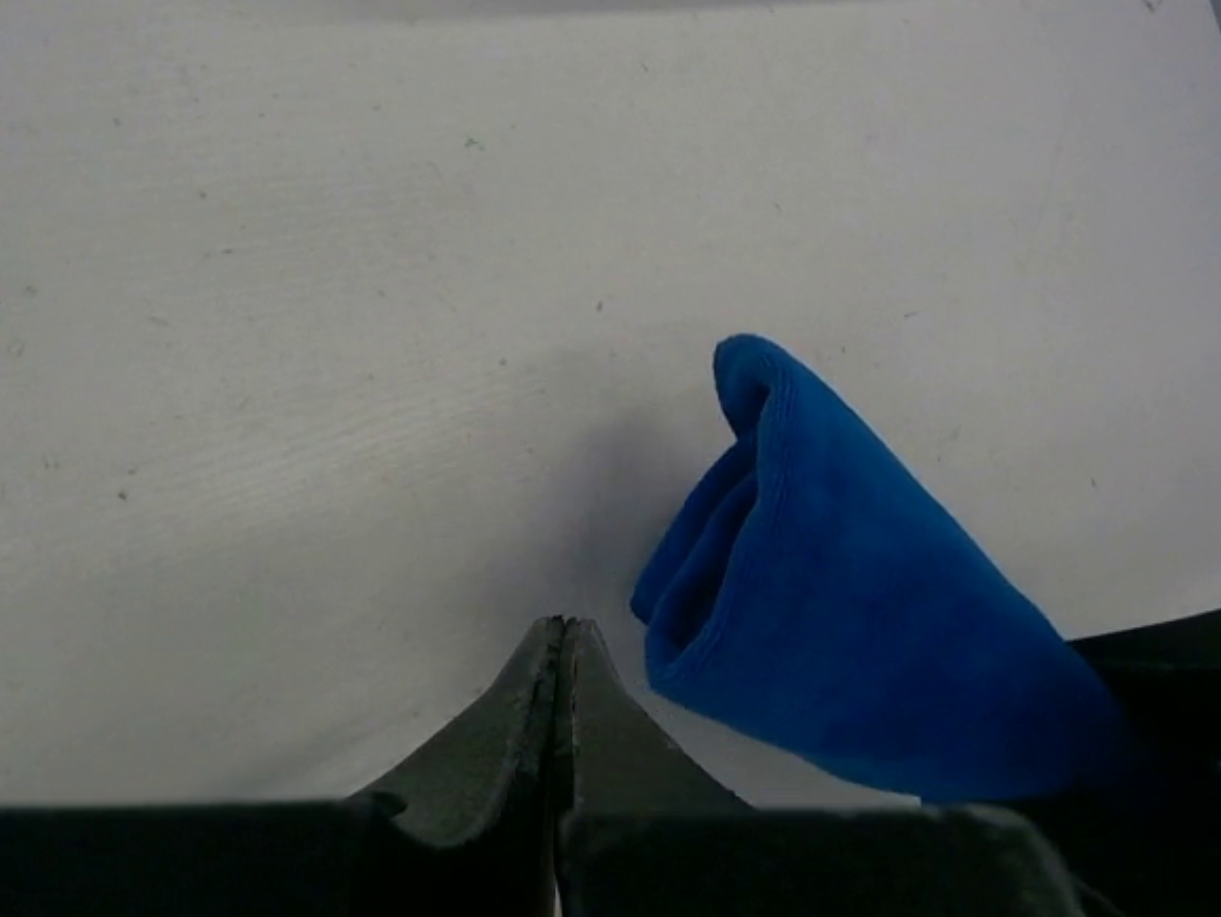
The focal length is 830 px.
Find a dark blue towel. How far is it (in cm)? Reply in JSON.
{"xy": [822, 611], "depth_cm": 17.6}
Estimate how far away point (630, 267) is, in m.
0.303
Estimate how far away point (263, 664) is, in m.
0.227
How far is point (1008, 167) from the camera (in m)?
0.424
